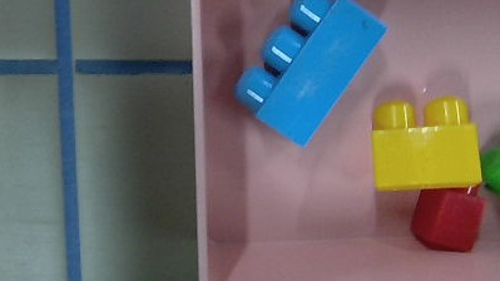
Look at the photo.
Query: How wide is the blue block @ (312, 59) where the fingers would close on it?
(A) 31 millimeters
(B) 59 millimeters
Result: B
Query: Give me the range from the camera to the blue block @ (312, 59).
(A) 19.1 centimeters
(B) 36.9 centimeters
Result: B
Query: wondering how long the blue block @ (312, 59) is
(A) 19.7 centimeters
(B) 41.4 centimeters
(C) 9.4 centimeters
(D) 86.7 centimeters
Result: C
